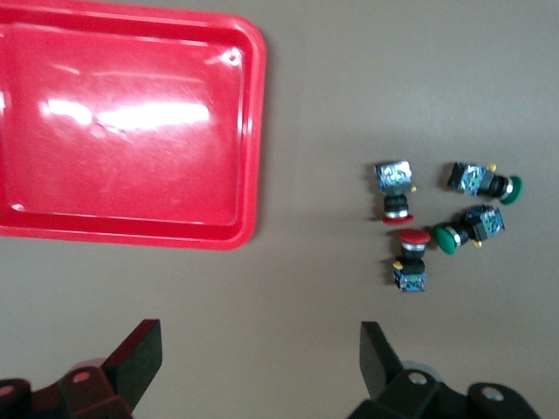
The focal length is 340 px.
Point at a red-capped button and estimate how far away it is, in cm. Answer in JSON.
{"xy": [412, 236], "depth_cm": 43.1}
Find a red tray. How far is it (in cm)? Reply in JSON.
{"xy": [131, 104], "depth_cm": 39.9}
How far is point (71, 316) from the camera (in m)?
0.464
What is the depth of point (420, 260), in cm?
44.1
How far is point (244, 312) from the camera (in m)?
0.473
